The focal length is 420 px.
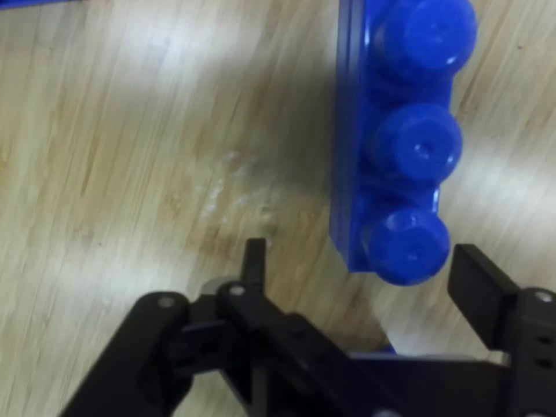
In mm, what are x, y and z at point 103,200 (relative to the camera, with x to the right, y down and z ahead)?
(-73, -3, 179)

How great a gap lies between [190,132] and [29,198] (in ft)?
0.237

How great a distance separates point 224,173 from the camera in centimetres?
17.8

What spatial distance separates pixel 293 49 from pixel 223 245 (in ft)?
0.283

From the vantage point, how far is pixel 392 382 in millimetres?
86

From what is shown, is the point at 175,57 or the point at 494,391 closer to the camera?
the point at 494,391

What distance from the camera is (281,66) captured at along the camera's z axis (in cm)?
16.8

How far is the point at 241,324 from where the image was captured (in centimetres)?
10.5

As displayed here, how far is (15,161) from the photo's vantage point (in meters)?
0.173

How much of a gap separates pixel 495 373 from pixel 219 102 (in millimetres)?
132

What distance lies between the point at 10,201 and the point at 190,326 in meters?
0.115

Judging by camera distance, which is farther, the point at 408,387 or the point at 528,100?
the point at 528,100

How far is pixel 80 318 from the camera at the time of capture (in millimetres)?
192

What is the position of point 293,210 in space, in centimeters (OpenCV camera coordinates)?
(0.7, 0.1, 18.4)

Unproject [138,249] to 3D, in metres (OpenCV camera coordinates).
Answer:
(-0.060, 0.018, 0.185)

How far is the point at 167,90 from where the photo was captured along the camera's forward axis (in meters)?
0.168

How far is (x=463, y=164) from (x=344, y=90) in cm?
6.8

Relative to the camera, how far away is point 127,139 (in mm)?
173

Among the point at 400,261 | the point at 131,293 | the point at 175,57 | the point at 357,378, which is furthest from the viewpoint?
the point at 131,293

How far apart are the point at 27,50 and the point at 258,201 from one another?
0.344 feet

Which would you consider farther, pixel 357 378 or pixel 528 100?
pixel 528 100

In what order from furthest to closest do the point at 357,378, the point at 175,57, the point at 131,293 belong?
the point at 131,293
the point at 175,57
the point at 357,378

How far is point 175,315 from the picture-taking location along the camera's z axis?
10.6 cm
